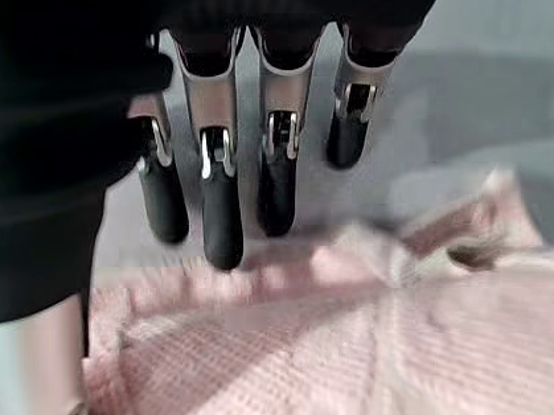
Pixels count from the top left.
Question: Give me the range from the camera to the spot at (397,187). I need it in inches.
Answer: 6.6 inches

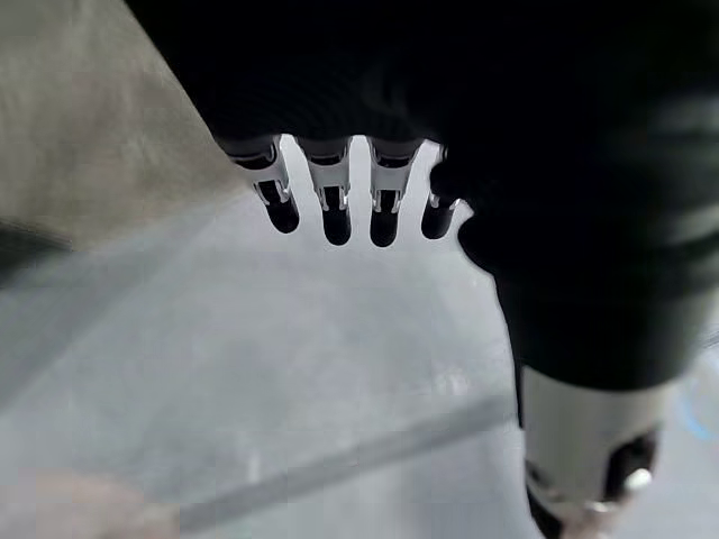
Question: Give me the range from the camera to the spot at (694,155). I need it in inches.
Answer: 1.9 inches

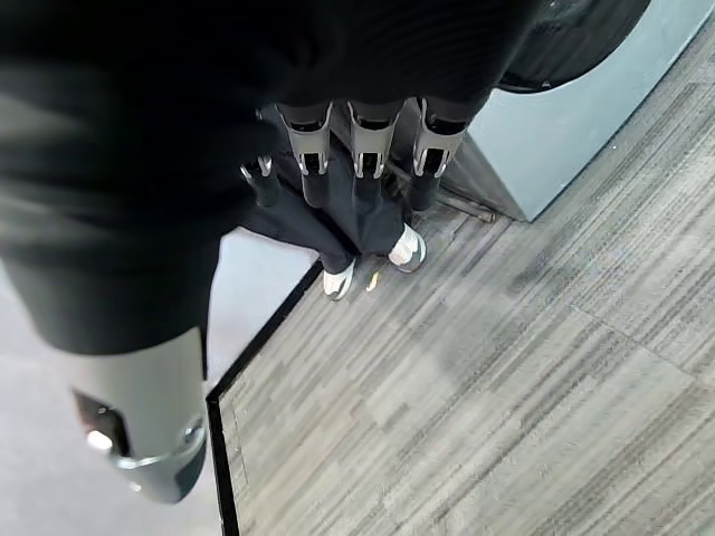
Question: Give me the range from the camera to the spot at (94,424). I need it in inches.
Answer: 2.7 inches

